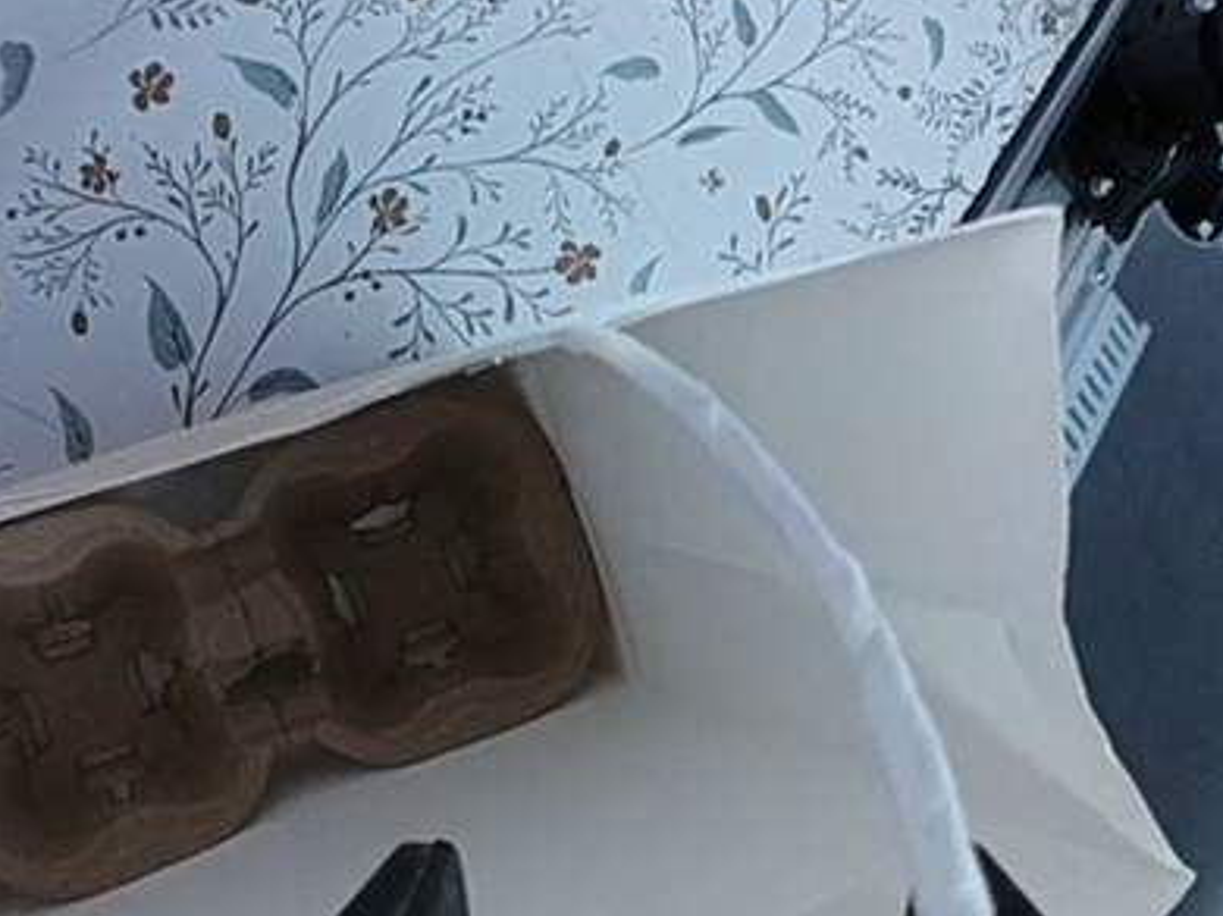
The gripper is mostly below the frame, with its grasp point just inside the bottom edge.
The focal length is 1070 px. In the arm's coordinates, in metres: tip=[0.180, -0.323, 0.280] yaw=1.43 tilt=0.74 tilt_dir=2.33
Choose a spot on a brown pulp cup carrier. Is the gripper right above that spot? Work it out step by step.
Brown pulp cup carrier: pixel (108, 666)
Spot straight below the gripper: (304, 608)
Offset right in the picture ≈ -0.060 m
Offset up in the picture ≈ -0.023 m
Picture right, in the arm's axes = (cos(yaw), sin(yaw)) = (cos(1.43), sin(1.43)) = (0.140, 0.990)
Picture up, in the arm's axes = (-sin(yaw), cos(yaw)) = (-0.990, 0.140)
Move = offset right * picture right + offset up * picture up = -0.060 * (0.140, 0.990) + (-0.023) * (-0.990, 0.140) = (0.014, -0.063) m
Goal = tip + move = (0.180, -0.323) + (0.014, -0.063) = (0.194, -0.386) m
Distance to move = sqrt(0.014^2 + (-0.063)^2) = 0.065 m
Lined up (within 0.02 m)? 0.065 >= 0.02, so no
